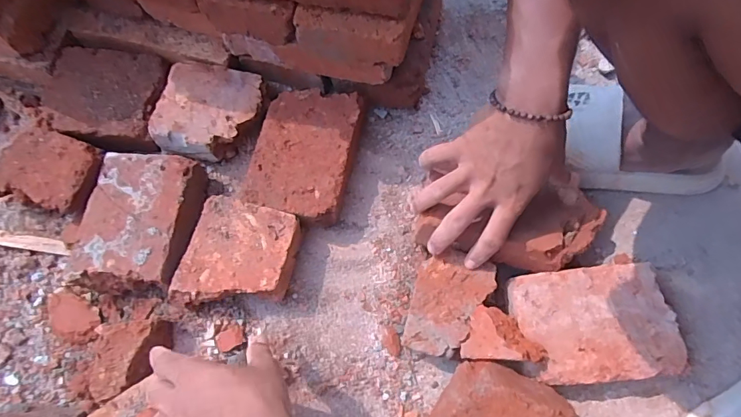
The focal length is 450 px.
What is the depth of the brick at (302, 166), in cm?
51.6
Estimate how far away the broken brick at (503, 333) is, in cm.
42.1
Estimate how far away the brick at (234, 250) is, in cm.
48.5
